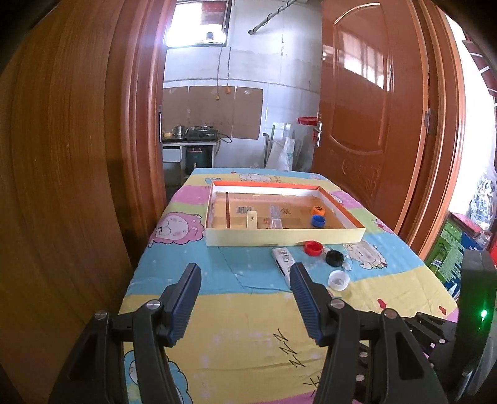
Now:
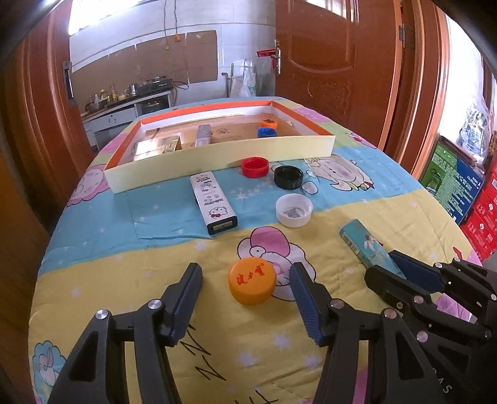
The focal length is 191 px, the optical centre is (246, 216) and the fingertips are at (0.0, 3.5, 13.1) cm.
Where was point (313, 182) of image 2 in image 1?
[349, 262]
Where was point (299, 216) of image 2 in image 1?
[340, 284]
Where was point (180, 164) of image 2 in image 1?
[264, 238]
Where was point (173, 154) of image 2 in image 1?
[261, 231]
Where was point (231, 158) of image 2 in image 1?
[298, 240]
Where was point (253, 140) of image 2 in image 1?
[313, 230]
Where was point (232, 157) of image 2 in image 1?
[298, 239]
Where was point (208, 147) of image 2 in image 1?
[285, 231]
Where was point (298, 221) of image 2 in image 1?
[340, 287]
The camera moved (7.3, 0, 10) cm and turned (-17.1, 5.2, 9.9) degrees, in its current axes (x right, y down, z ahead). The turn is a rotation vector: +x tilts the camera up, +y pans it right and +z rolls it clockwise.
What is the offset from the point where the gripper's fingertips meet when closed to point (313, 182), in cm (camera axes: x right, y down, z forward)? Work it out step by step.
Same point in image 1: (349, 262)
Lens distortion: too large to triangulate
Depth ≈ 19.7 cm
Right of the camera ≈ 7.3 cm
Down from the camera ≈ -3.8 cm
From the fingertips = (right, down, depth) − fingertips = (7.3, -3.8, 19.7) − (0.0, 3.5, 13.1) = (7.3, -7.3, 6.6) cm
Between the fingers? no
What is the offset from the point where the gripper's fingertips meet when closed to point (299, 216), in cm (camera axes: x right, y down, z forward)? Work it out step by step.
Same point in image 1: (340, 284)
Lens distortion: too large to triangulate
Depth ≈ 15.4 cm
Right of the camera = (x − centre x) × depth / focal length = (299 − 246) × 15.4 / 191 = 4.3 cm
Down from the camera = (y − centre y) × depth / focal length = (216 − 216) × 15.4 / 191 = 0.0 cm
From the fingertips = (right, down, depth) − fingertips = (4.3, 0.0, 15.4) − (0.0, 3.5, 13.1) = (4.3, -3.5, 2.3) cm
Between the fingers? no
